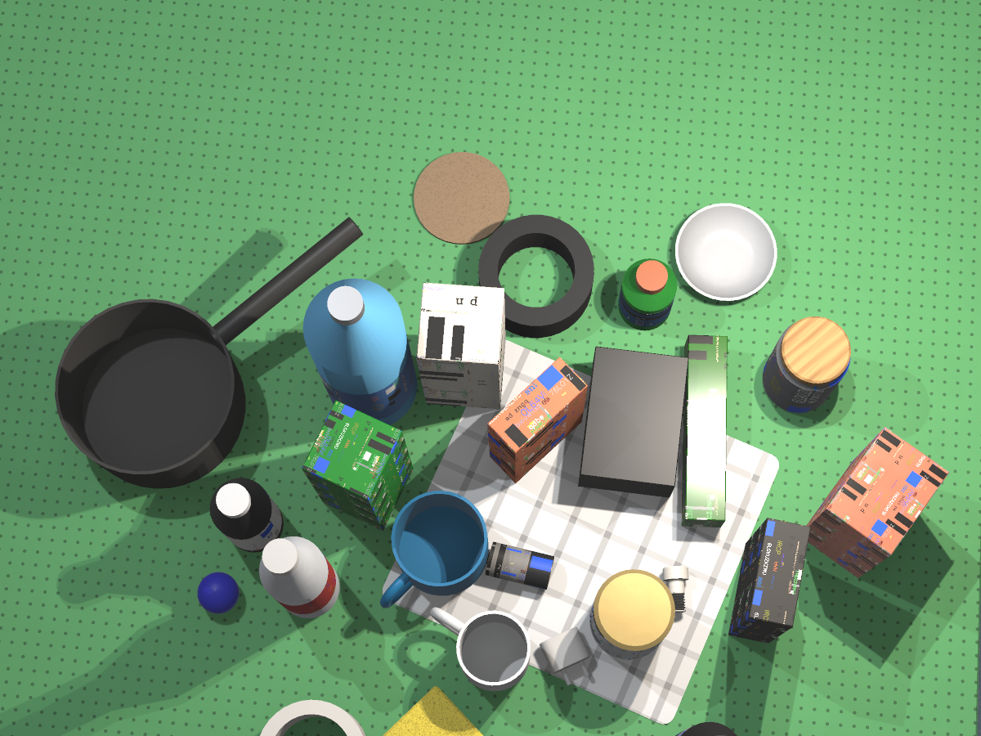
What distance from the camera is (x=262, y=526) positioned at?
5.714 feet

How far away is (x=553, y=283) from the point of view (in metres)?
1.900

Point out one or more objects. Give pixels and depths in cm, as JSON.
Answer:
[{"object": "box", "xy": [537, 419], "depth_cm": 170.0}, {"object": "battery", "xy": [519, 565], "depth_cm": 180.2}]

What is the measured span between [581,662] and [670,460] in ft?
0.692

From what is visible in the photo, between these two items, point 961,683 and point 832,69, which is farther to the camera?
point 832,69

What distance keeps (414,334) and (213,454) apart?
23.5cm

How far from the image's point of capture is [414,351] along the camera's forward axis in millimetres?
1886

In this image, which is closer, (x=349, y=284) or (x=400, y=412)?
(x=349, y=284)

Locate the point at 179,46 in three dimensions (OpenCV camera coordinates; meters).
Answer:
(-0.323, -0.334, 1.964)

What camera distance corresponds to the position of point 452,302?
1695 mm

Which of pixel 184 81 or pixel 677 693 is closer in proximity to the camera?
pixel 677 693

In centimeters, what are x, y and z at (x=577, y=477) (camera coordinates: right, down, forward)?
(8.5, 10.7, 185.4)

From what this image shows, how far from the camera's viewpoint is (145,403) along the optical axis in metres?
1.874

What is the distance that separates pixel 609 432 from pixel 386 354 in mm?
268

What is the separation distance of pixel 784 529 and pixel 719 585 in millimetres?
176

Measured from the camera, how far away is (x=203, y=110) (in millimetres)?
1948

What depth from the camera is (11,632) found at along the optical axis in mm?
1828

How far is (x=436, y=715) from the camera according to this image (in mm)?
1780
